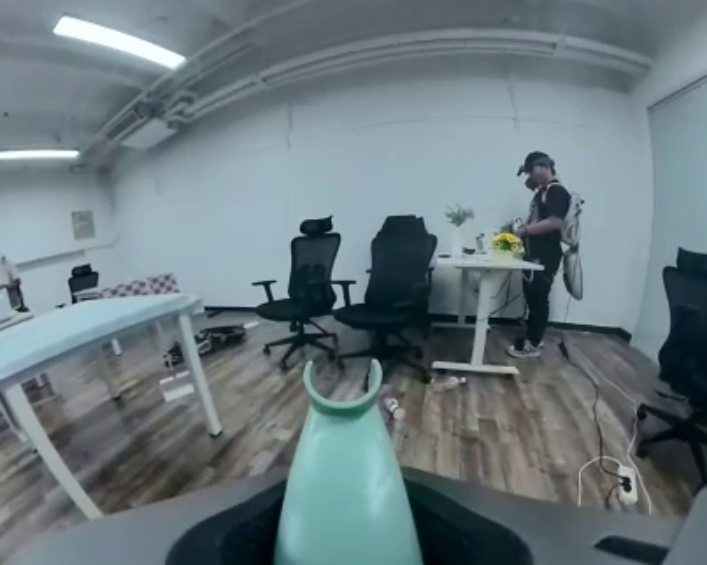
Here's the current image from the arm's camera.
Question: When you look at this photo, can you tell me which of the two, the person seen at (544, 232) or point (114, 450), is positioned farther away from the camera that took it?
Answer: the person seen at (544, 232)

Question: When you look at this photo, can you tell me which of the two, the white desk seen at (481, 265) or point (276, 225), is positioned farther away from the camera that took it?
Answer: point (276, 225)

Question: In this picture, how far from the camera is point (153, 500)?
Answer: around 684 millimeters

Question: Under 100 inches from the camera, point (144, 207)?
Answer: nope

